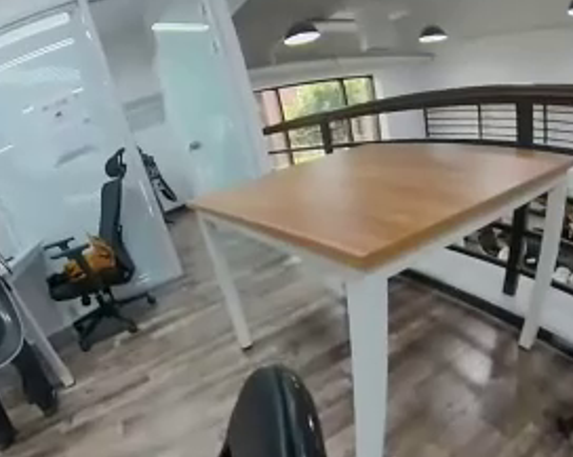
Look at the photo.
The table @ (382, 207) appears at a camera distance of sixty-five centimetres.
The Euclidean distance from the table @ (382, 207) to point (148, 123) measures five hundred thirteen centimetres.
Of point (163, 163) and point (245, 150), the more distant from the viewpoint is point (163, 163).
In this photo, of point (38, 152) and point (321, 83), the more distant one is point (321, 83).
